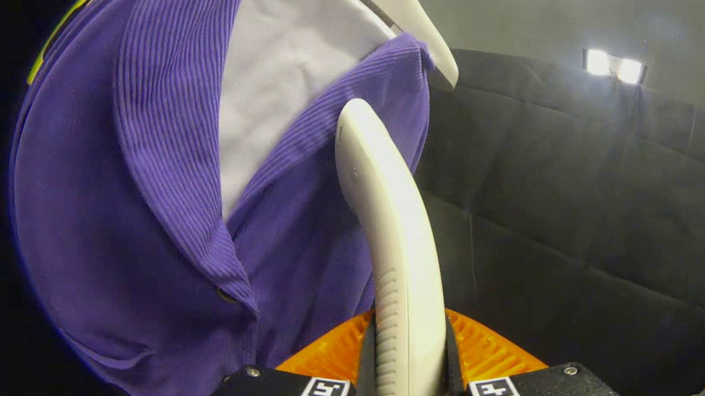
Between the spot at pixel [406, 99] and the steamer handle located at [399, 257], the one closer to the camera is the steamer handle located at [399, 257].
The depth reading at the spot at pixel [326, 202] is 19.9cm.
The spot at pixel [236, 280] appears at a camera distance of 15.6cm.
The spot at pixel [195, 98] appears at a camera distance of 11.8cm.
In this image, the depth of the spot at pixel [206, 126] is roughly 12.9cm.
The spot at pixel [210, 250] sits 13.5cm from the camera.
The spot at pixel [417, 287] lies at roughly 10.6cm from the camera.
